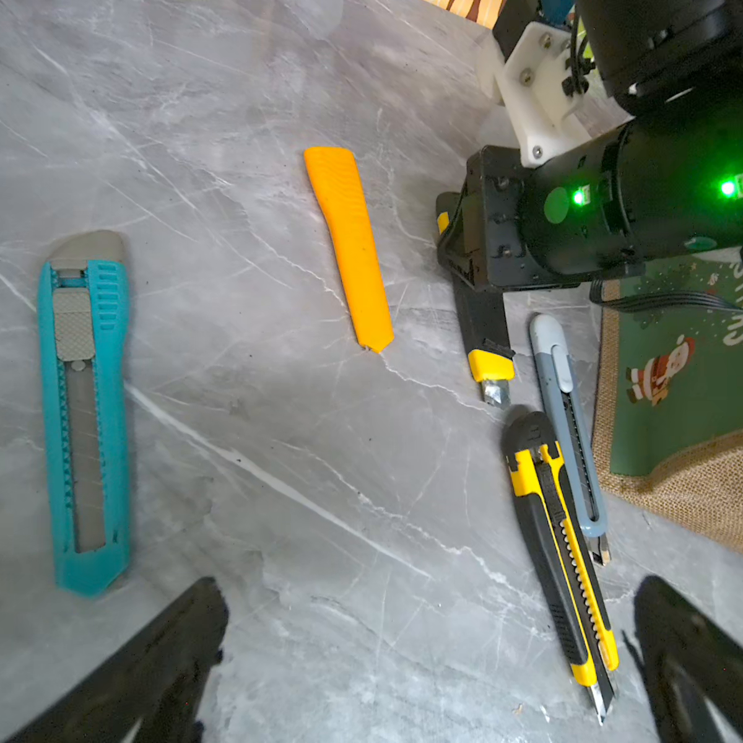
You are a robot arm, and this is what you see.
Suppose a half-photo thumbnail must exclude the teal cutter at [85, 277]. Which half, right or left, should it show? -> right
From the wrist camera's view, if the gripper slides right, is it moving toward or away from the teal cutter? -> away from
